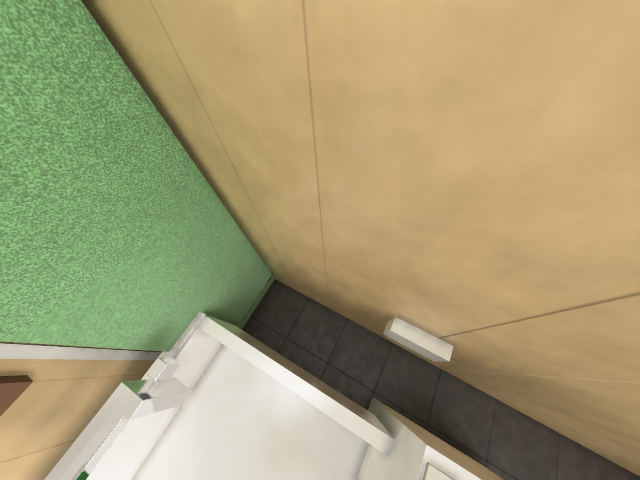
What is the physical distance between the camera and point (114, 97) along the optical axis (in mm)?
441

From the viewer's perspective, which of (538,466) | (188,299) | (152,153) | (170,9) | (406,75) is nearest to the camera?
(406,75)

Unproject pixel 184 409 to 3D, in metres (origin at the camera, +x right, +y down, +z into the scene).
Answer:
(-0.630, 0.788, 1.067)

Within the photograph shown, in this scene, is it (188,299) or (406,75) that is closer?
(406,75)

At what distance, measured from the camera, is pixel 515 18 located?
0.175 m

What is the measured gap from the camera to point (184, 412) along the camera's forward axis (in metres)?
1.062

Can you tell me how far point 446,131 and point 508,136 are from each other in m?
0.059

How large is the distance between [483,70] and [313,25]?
17.6cm

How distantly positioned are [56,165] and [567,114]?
719mm

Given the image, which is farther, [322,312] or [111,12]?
[322,312]

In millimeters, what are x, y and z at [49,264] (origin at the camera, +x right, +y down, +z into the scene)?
(-538, 49, 457)

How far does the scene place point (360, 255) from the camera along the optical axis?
0.644 m

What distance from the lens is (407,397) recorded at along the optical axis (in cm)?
129.3

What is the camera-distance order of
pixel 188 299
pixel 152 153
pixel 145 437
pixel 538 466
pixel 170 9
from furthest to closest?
pixel 538 466, pixel 145 437, pixel 188 299, pixel 152 153, pixel 170 9

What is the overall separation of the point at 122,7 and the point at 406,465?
3.640ft

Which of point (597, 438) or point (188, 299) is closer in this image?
point (188, 299)

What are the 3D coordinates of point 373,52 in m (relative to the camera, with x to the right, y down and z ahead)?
(0.055, -0.194, 0.238)

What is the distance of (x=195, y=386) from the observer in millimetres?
1108

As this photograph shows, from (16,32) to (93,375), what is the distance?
1045mm

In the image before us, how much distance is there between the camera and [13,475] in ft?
2.446

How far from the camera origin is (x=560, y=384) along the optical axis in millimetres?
685

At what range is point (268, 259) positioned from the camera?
125.4cm

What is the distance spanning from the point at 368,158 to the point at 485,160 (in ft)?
0.490
